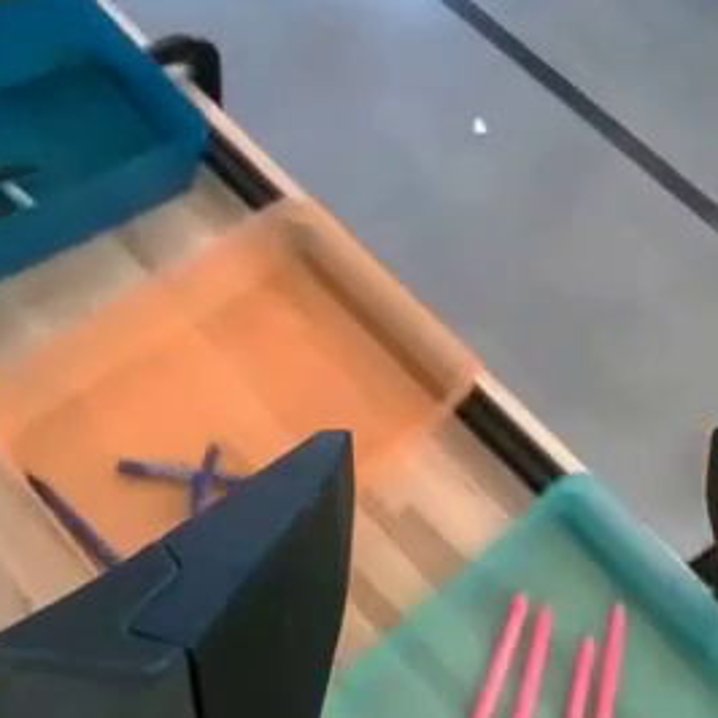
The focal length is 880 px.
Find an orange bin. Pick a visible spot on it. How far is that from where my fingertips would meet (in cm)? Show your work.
Where the fingertips would meet: at (545, 462), depth ~ 10.9 cm
Orange bin: at (271, 344), depth ~ 61.8 cm
Ahead = object depth - fingertip depth = 61.8 - 10.9 = 50.9 cm
Right of the fingertips ~ -14.4 cm
Down from the fingertips ~ 0.3 cm
Distance = sqrt(ahead**2 + right**2 + down**2) = sqrt(50.9**2 + (-14.4)**2 + 0.3**2) = 52.9 cm
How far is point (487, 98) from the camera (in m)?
2.139
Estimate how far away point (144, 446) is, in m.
0.555
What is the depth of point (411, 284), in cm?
176.2
